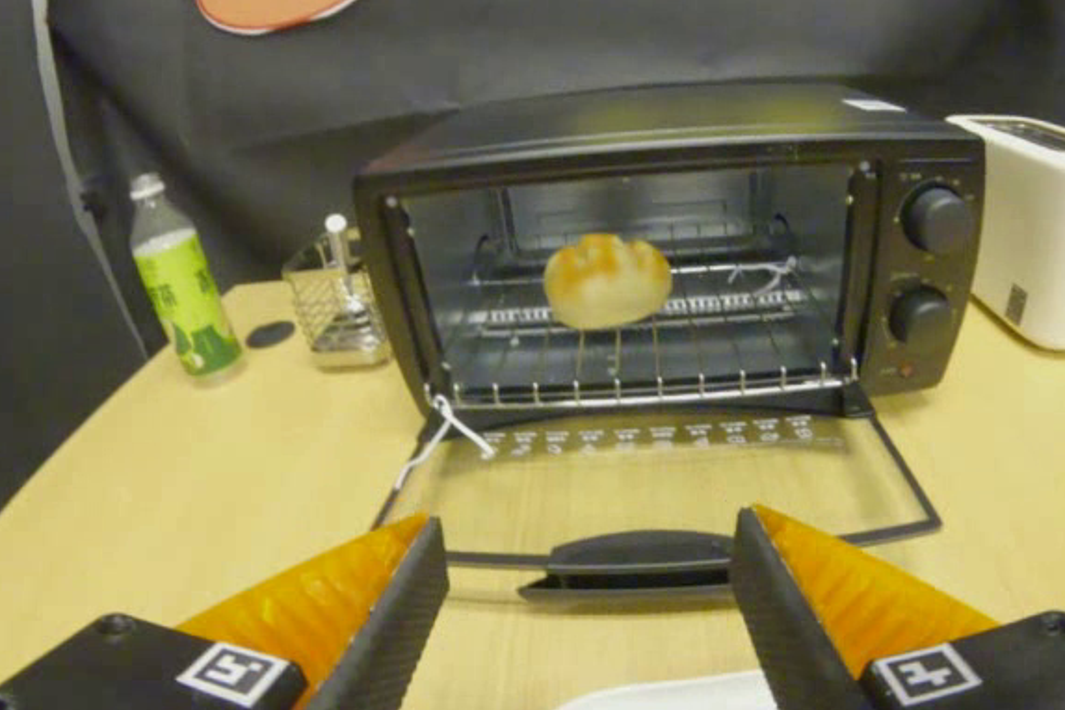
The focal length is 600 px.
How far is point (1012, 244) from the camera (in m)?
0.384
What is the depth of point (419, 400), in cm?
35.3
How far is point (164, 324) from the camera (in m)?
0.407
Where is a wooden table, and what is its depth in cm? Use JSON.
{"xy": [1062, 484], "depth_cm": 25.1}
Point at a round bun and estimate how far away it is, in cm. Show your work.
Pixel: (606, 279)
Edges: (546, 290), (670, 269)
Size in the image = sqrt((670 - 546)^2 + (290 - 269)^2) = 126 px
Actual size ≈ 7.5 cm
Depth = focal length * actual size / size in the image = 600 * 7.5 / 126 = 35.7 cm
